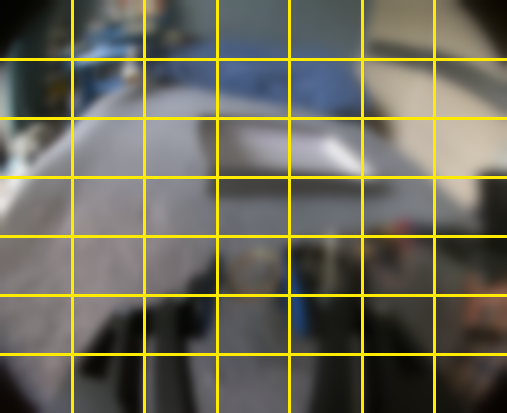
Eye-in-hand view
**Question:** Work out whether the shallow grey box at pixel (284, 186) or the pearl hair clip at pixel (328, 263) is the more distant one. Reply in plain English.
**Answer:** The shallow grey box is farther.

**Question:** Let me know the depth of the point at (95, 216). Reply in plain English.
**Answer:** It's 14.6 cm away.

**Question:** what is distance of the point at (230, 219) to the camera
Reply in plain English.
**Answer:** Depth: 18.6 cm.

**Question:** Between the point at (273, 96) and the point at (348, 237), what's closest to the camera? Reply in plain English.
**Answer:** The point at (348, 237), I think.

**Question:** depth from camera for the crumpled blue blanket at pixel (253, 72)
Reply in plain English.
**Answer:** I'd estimate 81.3 cm.

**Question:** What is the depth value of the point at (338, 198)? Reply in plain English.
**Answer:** 25.9 cm.

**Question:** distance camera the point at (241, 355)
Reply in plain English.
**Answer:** 9.6 cm, roughly.

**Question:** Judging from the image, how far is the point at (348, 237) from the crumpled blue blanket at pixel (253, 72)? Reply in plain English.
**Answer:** It's about 95.5 cm.

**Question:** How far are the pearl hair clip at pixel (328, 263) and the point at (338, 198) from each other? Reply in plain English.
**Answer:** I get 13.4 cm.

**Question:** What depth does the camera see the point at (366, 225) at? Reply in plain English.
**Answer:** 22.7 cm.

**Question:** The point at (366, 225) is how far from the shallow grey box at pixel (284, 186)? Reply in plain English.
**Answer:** Best guess: 12.2 cm.

